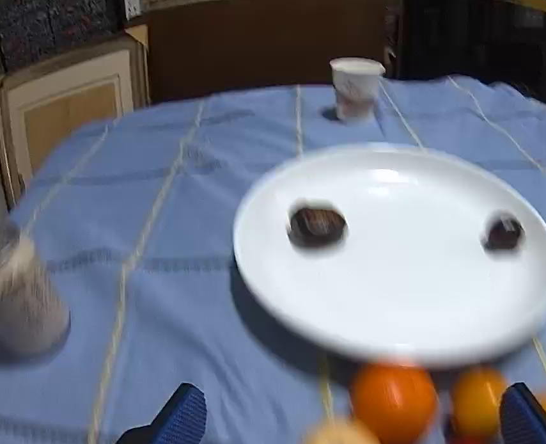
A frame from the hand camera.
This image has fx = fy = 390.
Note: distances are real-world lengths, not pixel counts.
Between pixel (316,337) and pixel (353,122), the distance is 402 millimeters.
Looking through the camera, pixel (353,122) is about 545 millimeters away.
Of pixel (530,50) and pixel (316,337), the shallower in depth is pixel (316,337).
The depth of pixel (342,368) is 231 millimeters.
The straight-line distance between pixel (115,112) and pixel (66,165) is 844 millimeters.
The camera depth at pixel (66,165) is 517 millimeters.
